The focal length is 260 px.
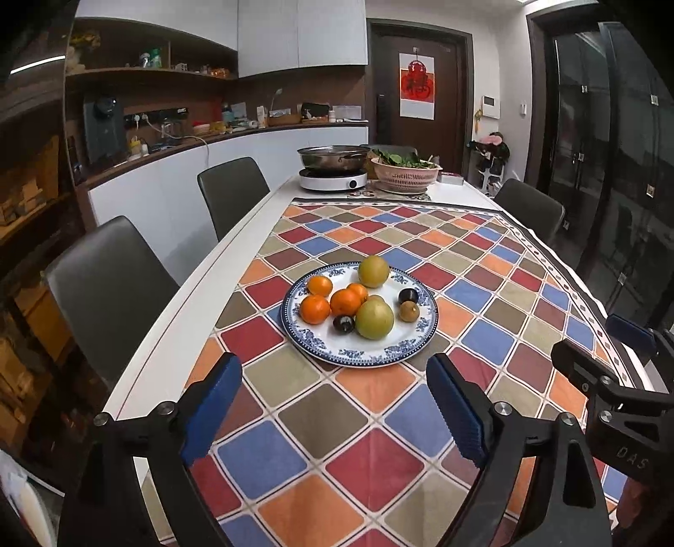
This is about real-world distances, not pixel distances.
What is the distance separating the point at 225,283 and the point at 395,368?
0.321 meters

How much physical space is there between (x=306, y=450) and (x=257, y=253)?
1.323 ft

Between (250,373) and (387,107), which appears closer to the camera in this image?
(250,373)

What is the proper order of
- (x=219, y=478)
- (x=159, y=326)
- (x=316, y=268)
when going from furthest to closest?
(x=316, y=268) → (x=159, y=326) → (x=219, y=478)

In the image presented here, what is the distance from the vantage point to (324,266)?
440 millimetres

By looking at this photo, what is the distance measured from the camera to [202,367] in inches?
11.31

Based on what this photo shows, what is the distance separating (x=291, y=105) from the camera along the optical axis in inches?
71.77

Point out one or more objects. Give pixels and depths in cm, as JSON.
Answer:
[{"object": "steel pot", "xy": [333, 157], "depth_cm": 77.8}, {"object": "blue-and-white plate", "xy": [426, 337], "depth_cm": 30.7}, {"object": "small brown fruit", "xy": [409, 312], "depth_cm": 33.4}, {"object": "induction cooker", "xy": [333, 181], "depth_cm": 80.8}, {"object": "checkered tablecloth", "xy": [371, 459], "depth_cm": 20.0}]

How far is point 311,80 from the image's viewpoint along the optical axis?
5.498 ft

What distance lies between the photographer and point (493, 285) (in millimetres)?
408

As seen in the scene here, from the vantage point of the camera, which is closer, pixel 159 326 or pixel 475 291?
pixel 159 326

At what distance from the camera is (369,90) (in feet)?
5.685

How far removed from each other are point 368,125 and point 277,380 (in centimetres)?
214.2

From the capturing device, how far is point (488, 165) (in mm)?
1742

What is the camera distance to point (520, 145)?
1450 millimetres

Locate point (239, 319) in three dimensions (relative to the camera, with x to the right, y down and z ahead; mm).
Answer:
(-139, 49, 359)

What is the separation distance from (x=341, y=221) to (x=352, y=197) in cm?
20.9

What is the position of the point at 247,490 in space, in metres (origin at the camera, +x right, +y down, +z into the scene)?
(-0.078, 0.186, 0.171)
